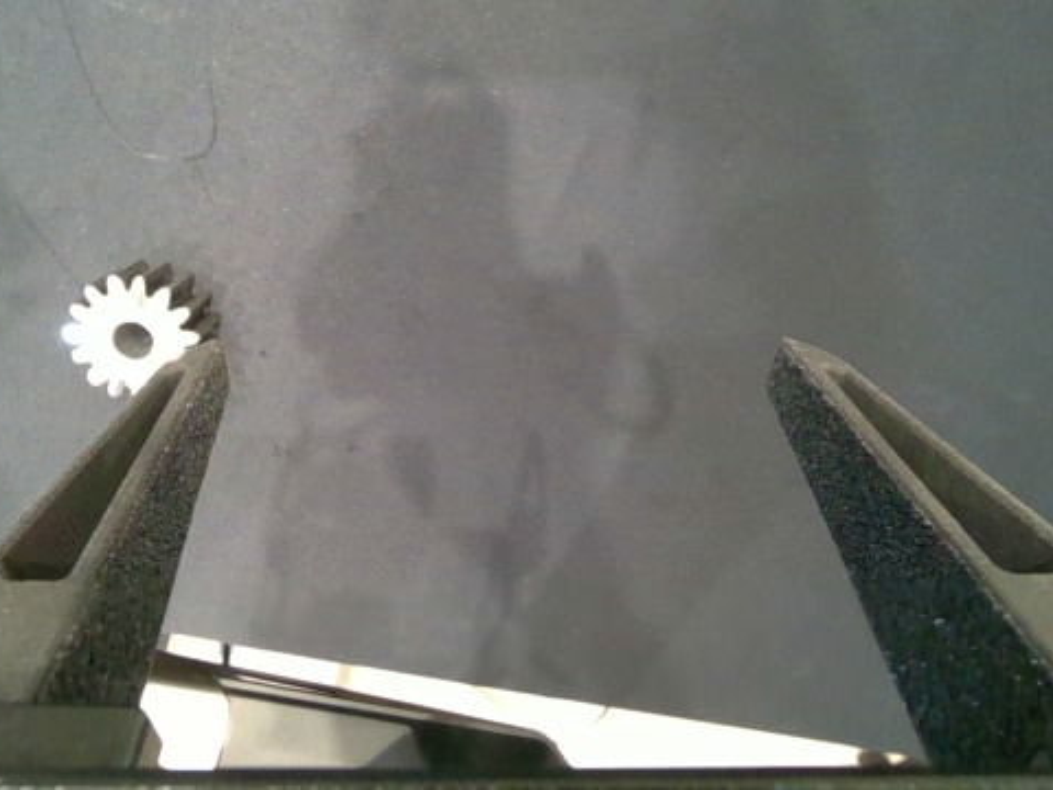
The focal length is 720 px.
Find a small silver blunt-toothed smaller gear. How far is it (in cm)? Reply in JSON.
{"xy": [143, 319], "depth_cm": 26.7}
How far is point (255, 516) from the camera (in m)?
0.335
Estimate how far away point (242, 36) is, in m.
0.260
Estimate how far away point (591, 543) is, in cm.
34.1
